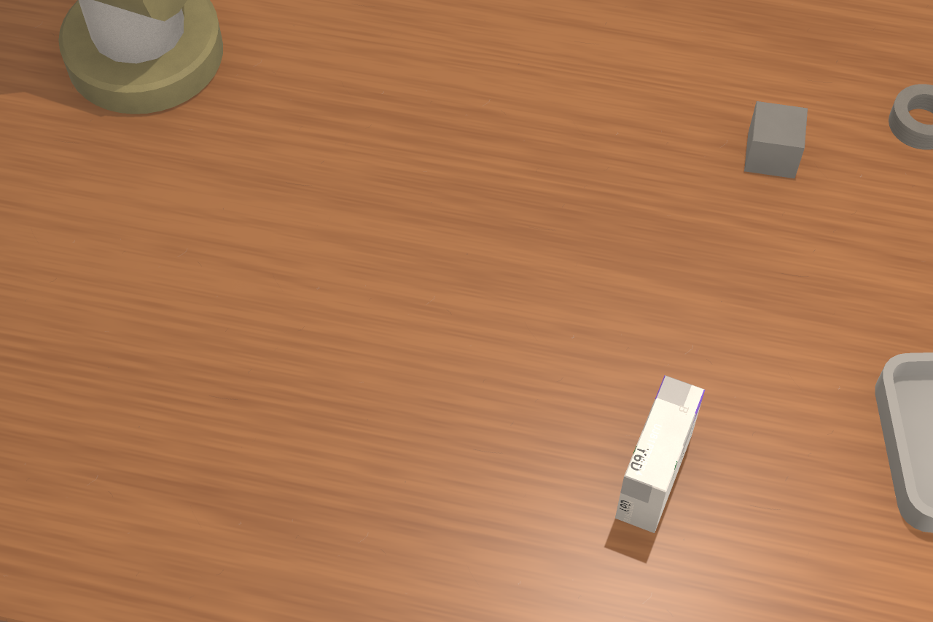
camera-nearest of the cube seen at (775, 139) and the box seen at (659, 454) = The box
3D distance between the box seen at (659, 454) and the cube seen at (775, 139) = 308 millimeters
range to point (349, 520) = 993 millimeters
